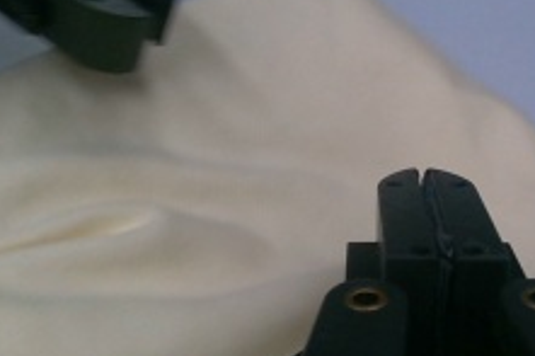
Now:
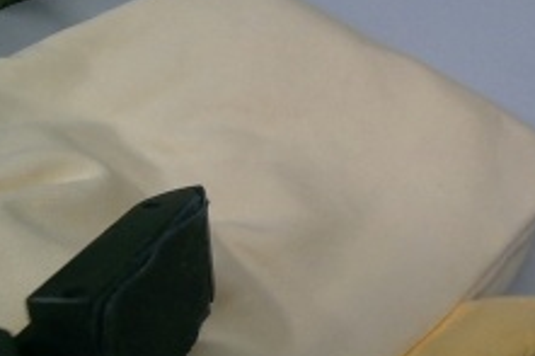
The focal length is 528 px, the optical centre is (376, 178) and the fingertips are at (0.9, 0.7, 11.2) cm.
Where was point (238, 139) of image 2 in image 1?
[319, 186]
